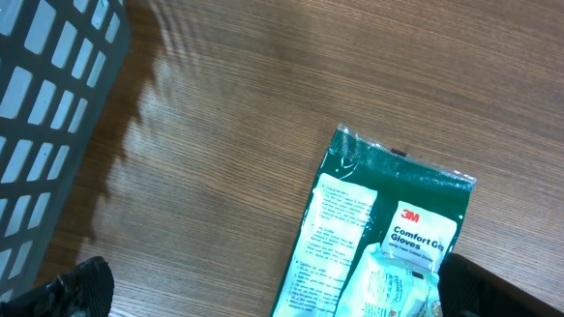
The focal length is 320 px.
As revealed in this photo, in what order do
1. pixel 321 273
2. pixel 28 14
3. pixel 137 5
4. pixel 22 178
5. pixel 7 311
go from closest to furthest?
pixel 7 311, pixel 28 14, pixel 22 178, pixel 321 273, pixel 137 5

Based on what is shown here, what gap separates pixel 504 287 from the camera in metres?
0.074

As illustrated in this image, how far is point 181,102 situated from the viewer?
28.2 centimetres

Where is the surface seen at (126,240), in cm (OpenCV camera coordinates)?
(-13.7, 7.2, 27.2)

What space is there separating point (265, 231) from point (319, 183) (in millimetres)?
64

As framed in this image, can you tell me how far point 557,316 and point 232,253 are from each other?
9.41 inches

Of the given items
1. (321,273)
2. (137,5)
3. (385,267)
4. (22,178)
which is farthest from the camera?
(137,5)

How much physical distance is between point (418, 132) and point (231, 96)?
17.5cm

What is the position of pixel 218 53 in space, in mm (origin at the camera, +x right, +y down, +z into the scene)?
(-58, -96, 287)

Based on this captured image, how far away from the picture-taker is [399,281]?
0.234 metres

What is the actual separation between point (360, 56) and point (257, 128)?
11.7 centimetres

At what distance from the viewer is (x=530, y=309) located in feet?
0.218

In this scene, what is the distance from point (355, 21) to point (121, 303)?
1.088 feet

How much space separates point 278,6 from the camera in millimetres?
294

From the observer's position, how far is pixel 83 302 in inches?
3.02

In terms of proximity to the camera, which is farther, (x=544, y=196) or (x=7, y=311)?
(x=544, y=196)

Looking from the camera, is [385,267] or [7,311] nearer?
[7,311]

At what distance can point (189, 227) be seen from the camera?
275mm

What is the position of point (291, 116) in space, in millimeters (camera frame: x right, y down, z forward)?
(9, -38, 287)

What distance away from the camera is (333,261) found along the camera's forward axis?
266 mm

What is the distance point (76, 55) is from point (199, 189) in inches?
5.37

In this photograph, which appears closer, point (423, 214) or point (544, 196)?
point (423, 214)

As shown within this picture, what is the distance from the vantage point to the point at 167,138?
28.0cm
